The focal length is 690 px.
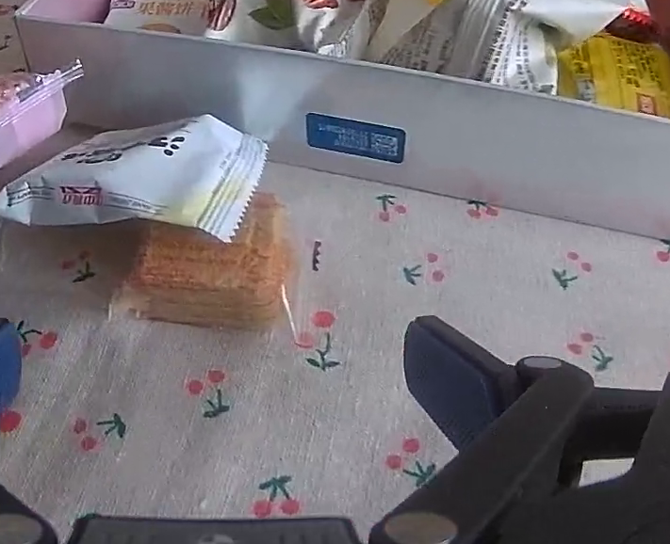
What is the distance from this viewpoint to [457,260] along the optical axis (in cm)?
20.9

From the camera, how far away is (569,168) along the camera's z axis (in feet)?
0.667

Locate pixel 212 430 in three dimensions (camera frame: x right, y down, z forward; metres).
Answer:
(-0.030, 0.040, 0.172)

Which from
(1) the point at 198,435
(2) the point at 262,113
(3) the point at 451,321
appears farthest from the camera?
(2) the point at 262,113

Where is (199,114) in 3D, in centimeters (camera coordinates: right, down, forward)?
(-4.5, -5.2, 22.6)

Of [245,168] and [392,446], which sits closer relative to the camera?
[392,446]

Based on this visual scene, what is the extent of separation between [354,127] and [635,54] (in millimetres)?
114

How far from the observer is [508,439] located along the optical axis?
80 mm

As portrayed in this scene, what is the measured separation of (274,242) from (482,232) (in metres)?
0.068

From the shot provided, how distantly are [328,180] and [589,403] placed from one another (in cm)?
15.1

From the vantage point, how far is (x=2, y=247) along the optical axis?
0.205 meters

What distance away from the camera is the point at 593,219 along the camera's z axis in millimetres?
216

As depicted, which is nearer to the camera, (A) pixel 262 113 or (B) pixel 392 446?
(B) pixel 392 446

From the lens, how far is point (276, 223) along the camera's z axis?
19.1cm

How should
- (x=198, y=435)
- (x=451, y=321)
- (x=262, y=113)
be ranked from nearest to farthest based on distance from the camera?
(x=198, y=435) < (x=451, y=321) < (x=262, y=113)

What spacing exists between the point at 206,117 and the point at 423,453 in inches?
4.54

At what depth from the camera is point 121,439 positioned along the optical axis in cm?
16.9

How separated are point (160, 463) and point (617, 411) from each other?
0.114 m

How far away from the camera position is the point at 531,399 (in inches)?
3.60

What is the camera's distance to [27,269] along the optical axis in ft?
0.666

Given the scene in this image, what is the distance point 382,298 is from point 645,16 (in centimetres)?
16.0

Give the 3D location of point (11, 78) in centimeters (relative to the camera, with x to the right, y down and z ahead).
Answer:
(-10.2, -6.1, 20.1)

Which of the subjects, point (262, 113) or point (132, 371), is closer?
point (132, 371)
